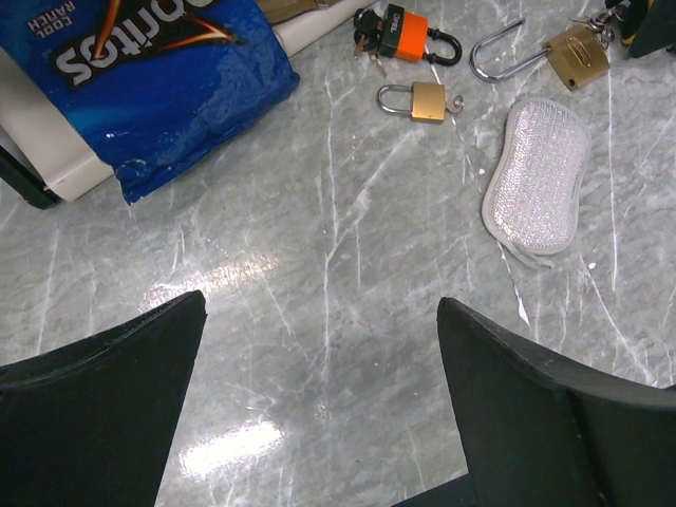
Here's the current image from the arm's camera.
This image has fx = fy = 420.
**Along the approach direction, how far must the gripper still advance to reach the small brass padlock near 428,95? In cm, please. Use a full sentence.**
Looking down the gripper's axis, the fingertips are behind the small brass padlock near 428,95 by 28.5 cm.

**In this image, how far are the gripper's fingertips from the black curved shackle near 433,32? In cm, please. Use a full sentence.**
Right now, the black curved shackle near 433,32 is 36.3 cm from the gripper tips.

**Operator check: the small brass padlock near 428,95 left or right of TCP? Use a full sentence.**
To grasp the small brass padlock near 428,95, the jaws have to slide right.

